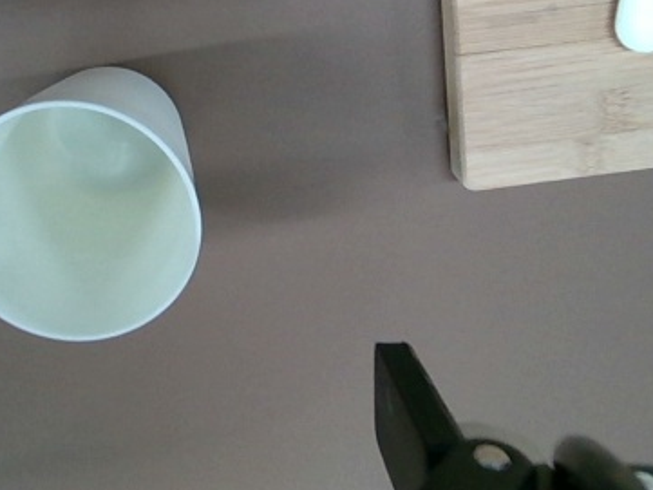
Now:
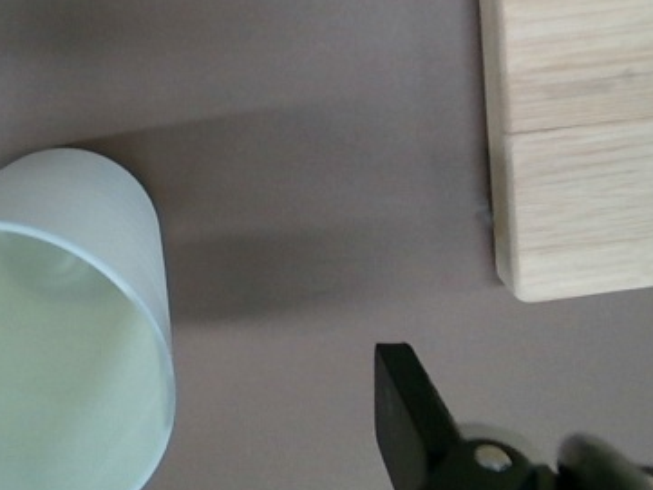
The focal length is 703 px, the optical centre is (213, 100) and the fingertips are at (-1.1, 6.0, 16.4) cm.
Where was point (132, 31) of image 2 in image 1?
out of view
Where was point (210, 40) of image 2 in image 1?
out of view
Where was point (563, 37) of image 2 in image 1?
out of view
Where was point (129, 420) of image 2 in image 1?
[166, 261]
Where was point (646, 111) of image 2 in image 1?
[566, 37]
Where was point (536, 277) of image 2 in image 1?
[480, 170]
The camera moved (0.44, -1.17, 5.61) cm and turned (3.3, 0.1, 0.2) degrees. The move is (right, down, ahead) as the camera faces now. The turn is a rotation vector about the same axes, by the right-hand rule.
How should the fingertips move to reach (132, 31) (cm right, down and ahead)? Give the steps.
In image 1: out of view, so can't triangulate
Depth ≈ 20.7 cm
Right of the camera = (x − centre x) × depth / focal length = (132 − 213) × 20.7 / 703 = -2.4 cm
Down from the camera = (y − centre y) × depth / focal length = (31 − 100) × 20.7 / 703 = -2.0 cm
From the fingertips = (right, down, depth) − fingertips = (-2.4, -2.0, 20.7) − (-1.1, 6.0, 16.4) = (-1.3, -8.0, 4.3) cm
Between the fingers? no
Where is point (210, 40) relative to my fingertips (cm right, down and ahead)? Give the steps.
In image 1: out of view, so can't triangulate
Depth ≈ 20.7 cm
Right of the camera = (x − centre x) × depth / focal length = (210 − 213) × 20.7 / 703 = -0.1 cm
Down from the camera = (y − centre y) × depth / focal length = (40 − 100) × 20.7 / 703 = -1.8 cm
From the fingertips = (right, down, depth) − fingertips = (-0.1, -1.8, 20.7) − (-1.1, 6.0, 16.4) = (1.0, -7.8, 4.3) cm
Between the fingers? no
